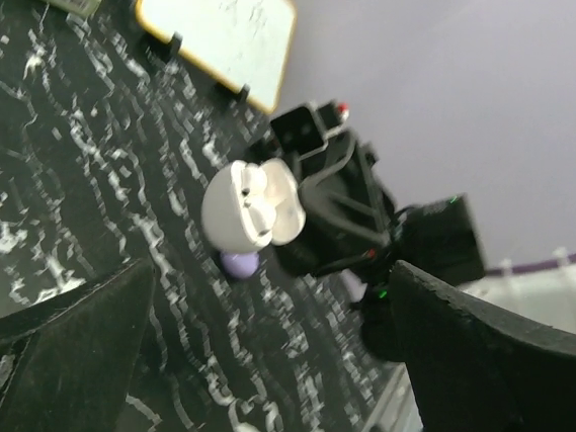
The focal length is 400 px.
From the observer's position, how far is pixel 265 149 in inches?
25.05

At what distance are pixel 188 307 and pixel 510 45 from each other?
609 mm

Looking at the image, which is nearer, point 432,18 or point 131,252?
point 131,252

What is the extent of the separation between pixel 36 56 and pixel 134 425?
332mm

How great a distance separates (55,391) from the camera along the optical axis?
83mm

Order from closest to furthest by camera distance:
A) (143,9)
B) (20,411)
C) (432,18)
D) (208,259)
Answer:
(20,411) → (208,259) → (143,9) → (432,18)

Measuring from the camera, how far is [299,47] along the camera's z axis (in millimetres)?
783

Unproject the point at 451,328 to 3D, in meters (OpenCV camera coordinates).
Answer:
(0.040, 0.027, 0.097)

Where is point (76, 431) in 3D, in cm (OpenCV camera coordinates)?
(-5.1, 5.2, 9.2)

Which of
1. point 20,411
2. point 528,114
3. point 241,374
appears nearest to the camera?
point 20,411

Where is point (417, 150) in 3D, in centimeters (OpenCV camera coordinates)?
(22.1, -11.3, 68.7)

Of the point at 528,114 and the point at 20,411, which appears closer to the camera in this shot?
the point at 20,411

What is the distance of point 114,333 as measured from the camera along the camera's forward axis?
0.114 meters

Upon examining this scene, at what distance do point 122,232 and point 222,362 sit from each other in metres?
0.153

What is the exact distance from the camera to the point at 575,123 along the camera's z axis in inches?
22.85

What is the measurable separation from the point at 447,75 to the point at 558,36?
152 mm

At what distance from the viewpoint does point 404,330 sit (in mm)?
132

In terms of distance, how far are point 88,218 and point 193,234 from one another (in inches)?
4.82

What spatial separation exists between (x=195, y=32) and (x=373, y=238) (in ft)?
1.466

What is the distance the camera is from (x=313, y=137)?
0.343 metres

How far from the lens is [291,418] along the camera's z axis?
0.418 metres

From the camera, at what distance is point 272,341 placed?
452 mm
